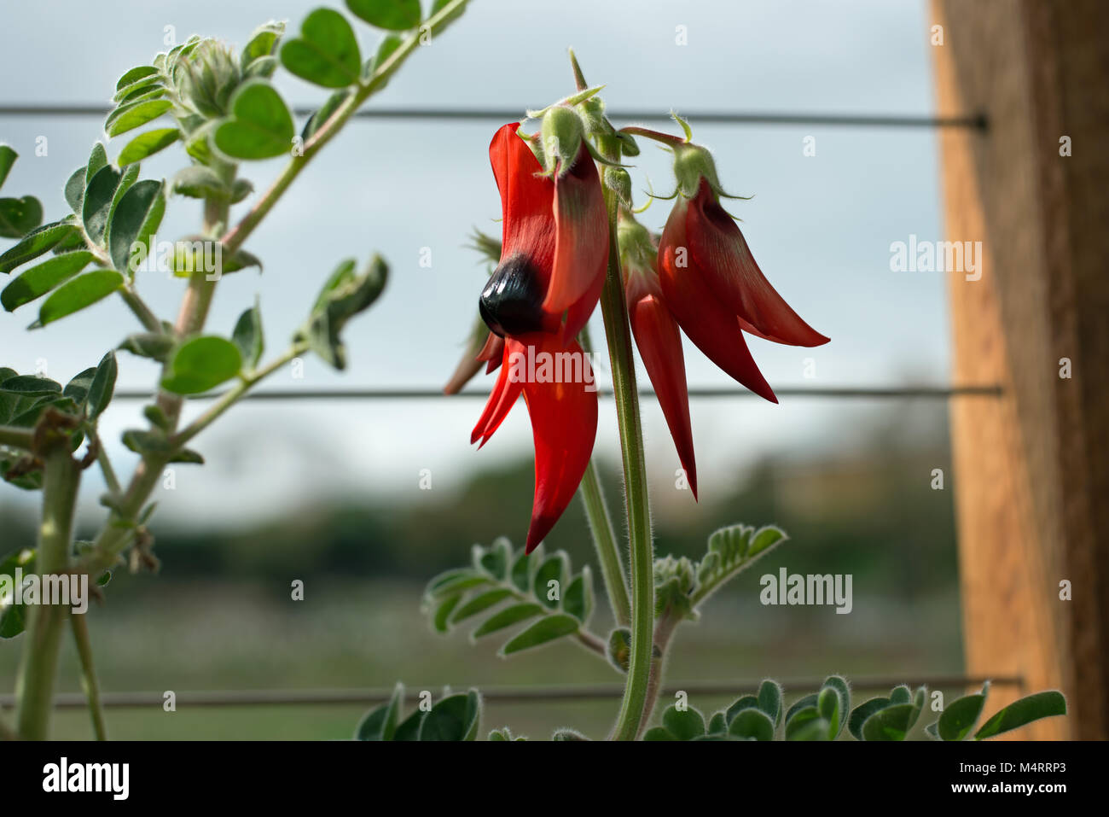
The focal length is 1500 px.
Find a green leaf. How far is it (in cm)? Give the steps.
Pixel: (342, 307)
Edges: (315, 352), (375, 255)
Apparent span = sqrt((375 - 315)^2 + (352 - 255)^2) = 114 px
True span: about 2.1 cm
Depth = focal length * true span / apparent span = 1500 * 2.1 / 114 = 27.6 cm
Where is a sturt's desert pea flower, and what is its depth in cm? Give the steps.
Pixel: (544, 303)
Edges: (531, 550), (548, 110)
Apparent span = sqrt((548 - 531)^2 + (550 - 110)^2) = 440 px
True span: about 9.1 cm
Depth = focal length * true span / apparent span = 1500 * 9.1 / 440 = 31.0 cm
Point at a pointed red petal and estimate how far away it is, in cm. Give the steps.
Pixel: (662, 363)
Edges: (640, 274), (695, 498)
Apparent span = sqrt((695 - 640)^2 + (498 - 274)^2) = 231 px
True span: about 5.0 cm
Depth = focal length * true span / apparent span = 1500 * 5.0 / 231 = 32.5 cm
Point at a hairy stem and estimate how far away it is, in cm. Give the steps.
Pixel: (632, 475)
Edges: (610, 137), (636, 732)
Apparent span = sqrt((636 - 610)^2 + (732 - 137)^2) = 596 px
True span: about 12.1 cm
Depth = focal length * true span / apparent span = 1500 * 12.1 / 596 = 30.5 cm
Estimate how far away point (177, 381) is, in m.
0.285
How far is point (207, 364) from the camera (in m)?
0.284
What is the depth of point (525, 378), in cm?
31.9
